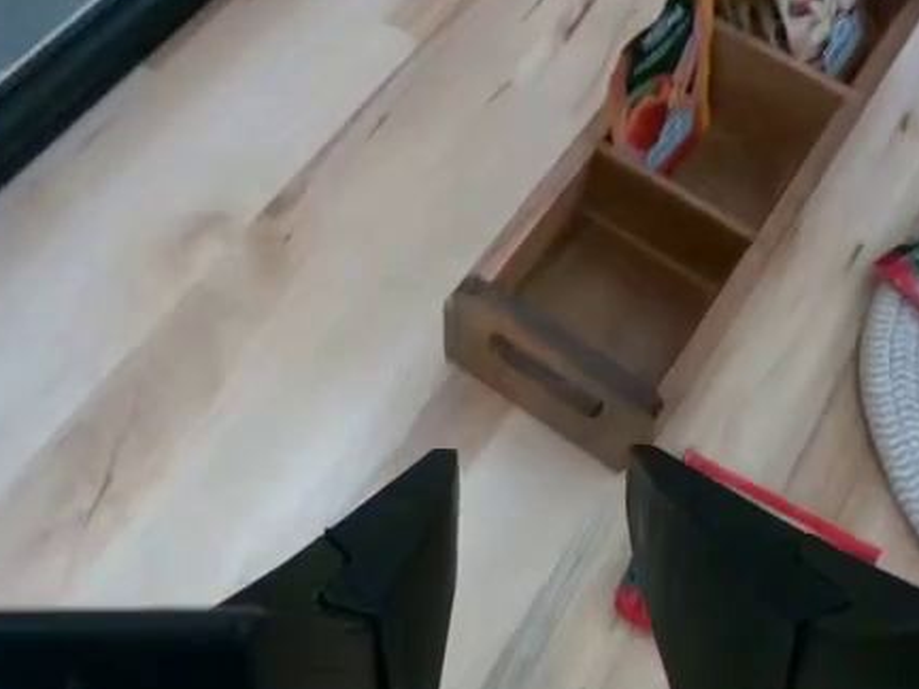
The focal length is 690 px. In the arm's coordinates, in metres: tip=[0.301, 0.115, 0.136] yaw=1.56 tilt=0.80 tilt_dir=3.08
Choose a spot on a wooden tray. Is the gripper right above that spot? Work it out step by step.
Wooden tray: pixel (596, 300)
Going straight down, the gripper lands at: (493, 597)
Error right in the picture ≈ 0.039 m
Error up in the picture ≈ 0.106 m
Picture right, in the arm's axes = (cos(yaw), sin(yaw)) = (cos(1.56), sin(1.56)) = (0.011, 1.000)
Picture up, in the arm's axes = (-sin(yaw), cos(yaw)) = (-1.000, 0.011)
Move = error right · picture right + error up · picture up = 0.039 · (0.011, 1.000) + 0.106 · (-1.000, 0.011) = (-0.106, 0.040) m
Goal = tip + move = (0.301, 0.115) + (-0.106, 0.040) = (0.195, 0.155) m
Length of the move = √((-0.106)² + 0.040²) = 0.113 m
Lined up (within 0.02 m)? 0.113 ≥ 0.02, so no
